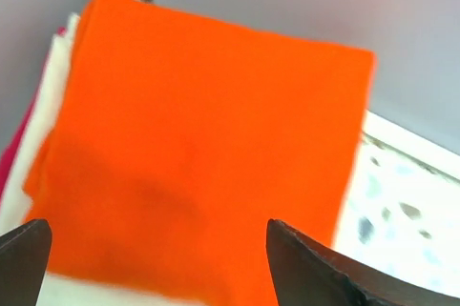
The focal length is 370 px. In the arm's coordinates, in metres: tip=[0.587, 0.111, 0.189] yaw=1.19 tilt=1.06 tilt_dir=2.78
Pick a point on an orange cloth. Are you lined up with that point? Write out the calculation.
Orange cloth: pixel (203, 128)
Going straight down, the gripper lands at: (166, 238)
Gap right in the image ≈ 0.026 m
Gap up in the image ≈ 0.078 m
Image right, in the arm's axes = (cos(yaw), sin(yaw)) = (cos(1.19), sin(1.19)) = (0.372, 0.928)
Image up, in the arm's axes = (-sin(yaw), cos(yaw)) = (-0.928, 0.372)
Move = gap right × image right + gap up × image up = 0.026 × (0.372, 0.928) + 0.078 × (-0.928, 0.372) = (-0.063, 0.053) m
New position = tip + move = (0.587, 0.111) + (-0.063, 0.053) = (0.524, 0.164) m
Distance to move = √((-0.063)² + 0.053²) = 0.082 m
Lined up (within 0.02 m)? 0.082 ≥ 0.02, so no
